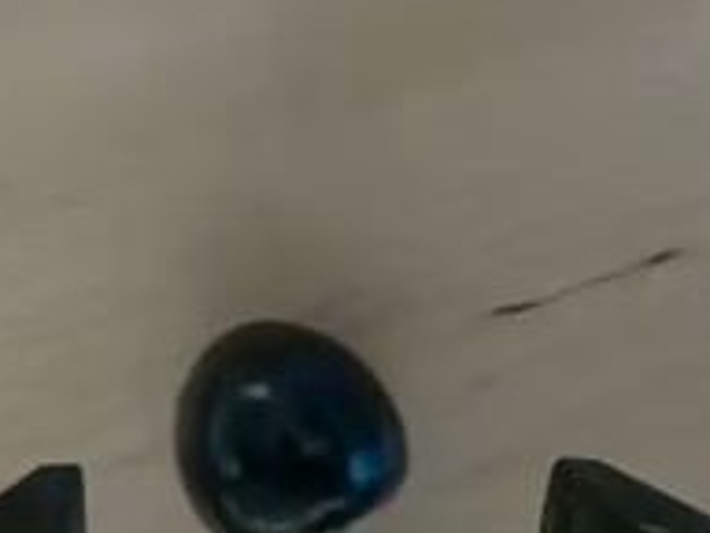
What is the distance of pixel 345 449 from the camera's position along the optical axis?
12.6 cm

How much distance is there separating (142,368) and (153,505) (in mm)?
17

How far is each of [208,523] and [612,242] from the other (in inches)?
2.11

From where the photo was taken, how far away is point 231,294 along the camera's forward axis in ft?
0.449

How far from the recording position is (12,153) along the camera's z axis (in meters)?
0.133

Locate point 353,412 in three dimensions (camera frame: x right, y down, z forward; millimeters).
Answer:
(-1, 15, 126)

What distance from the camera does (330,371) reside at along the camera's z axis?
0.127 metres

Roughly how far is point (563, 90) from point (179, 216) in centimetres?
4.4

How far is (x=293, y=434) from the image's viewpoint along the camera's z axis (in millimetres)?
125

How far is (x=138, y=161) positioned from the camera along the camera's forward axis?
13.4cm

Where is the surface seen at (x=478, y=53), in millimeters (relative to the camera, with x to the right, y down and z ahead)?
(13, -23, 132)

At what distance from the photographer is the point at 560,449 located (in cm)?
14.1

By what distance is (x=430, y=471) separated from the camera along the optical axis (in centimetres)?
14.1

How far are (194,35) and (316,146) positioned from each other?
18 millimetres

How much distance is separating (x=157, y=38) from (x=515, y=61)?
0.127 feet

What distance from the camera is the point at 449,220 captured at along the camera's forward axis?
0.445 feet

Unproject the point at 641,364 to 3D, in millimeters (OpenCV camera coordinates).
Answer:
(31, 11, 139)
